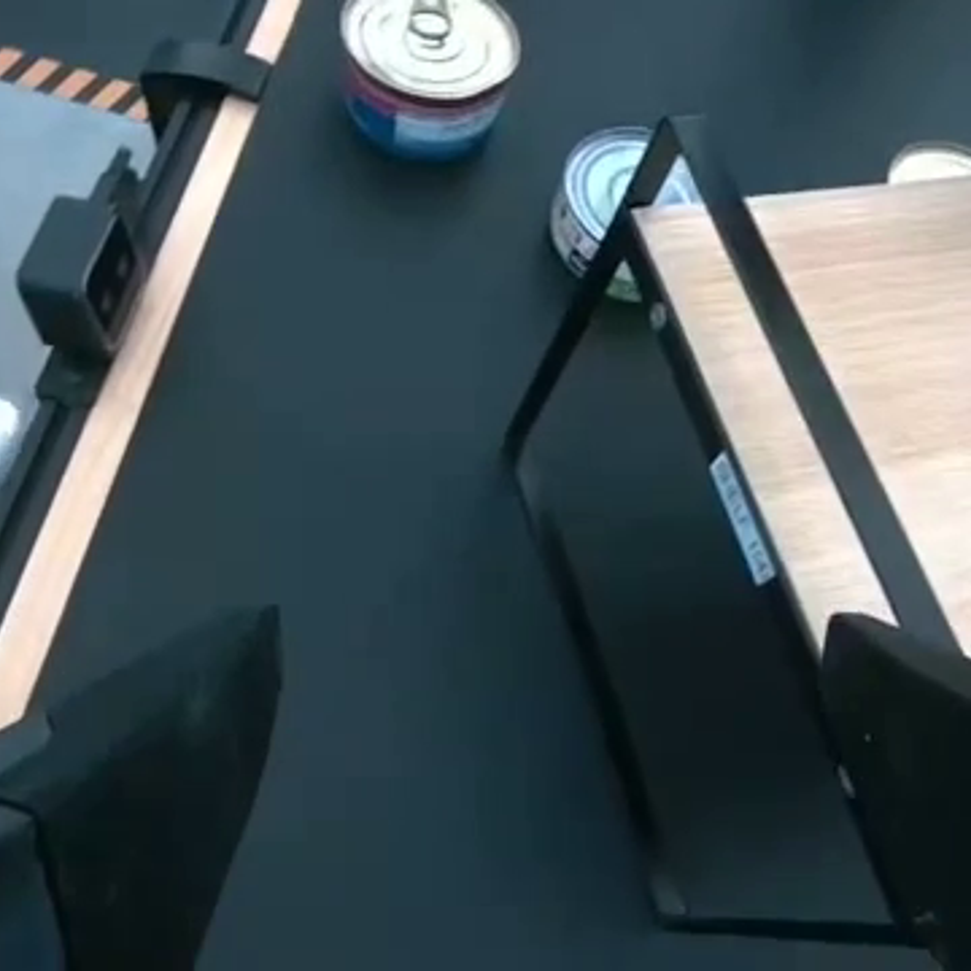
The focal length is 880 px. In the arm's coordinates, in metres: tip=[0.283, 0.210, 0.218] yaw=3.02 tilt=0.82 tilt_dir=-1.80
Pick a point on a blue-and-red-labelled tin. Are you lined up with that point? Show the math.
Blue-and-red-labelled tin: pixel (435, 49)
Spot straight below the gripper: (439, 823)
Gap right in the picture ~ -0.012 m
Gap up in the picture ~ 0.343 m
Picture right, in the arm's axes = (cos(yaw), sin(yaw)) = (cos(3.02), sin(3.02)) = (-0.993, 0.121)
Picture up, in the arm's axes = (-sin(yaw), cos(yaw)) = (-0.121, -0.993)
Move = gap right * picture right + gap up * picture up = -0.012 * (-0.993, 0.121) + 0.343 * (-0.121, -0.993) = (-0.030, -0.342) m
New position = tip + move = (0.283, 0.210) + (-0.030, -0.342) = (0.253, -0.132) m
Distance to move = sqrt((-0.030)**2 + (-0.342)**2) = 0.343 m
Lined up (within 0.02 m)? 0.343 >= 0.02, so no
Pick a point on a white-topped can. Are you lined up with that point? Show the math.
White-topped can: pixel (602, 160)
Spot straight below the gripper: (439, 823)
Gap right in the picture ~ 0.071 m
Gap up in the picture ~ 0.298 m
Picture right, in the arm's axes = (cos(yaw), sin(yaw)) = (cos(3.02), sin(3.02)) = (-0.993, 0.121)
Picture up, in the arm's axes = (-sin(yaw), cos(yaw)) = (-0.121, -0.993)
Move = gap right * picture right + gap up * picture up = 0.071 * (-0.993, 0.121) + 0.298 * (-0.121, -0.993) = (-0.107, -0.287) m
New position = tip + move = (0.283, 0.210) + (-0.107, -0.287) = (0.176, -0.077) m
Distance to move = sqrt((-0.107)**2 + (-0.287)**2) = 0.306 m
Lined up (within 0.02 m)? 0.306 >= 0.02, so no
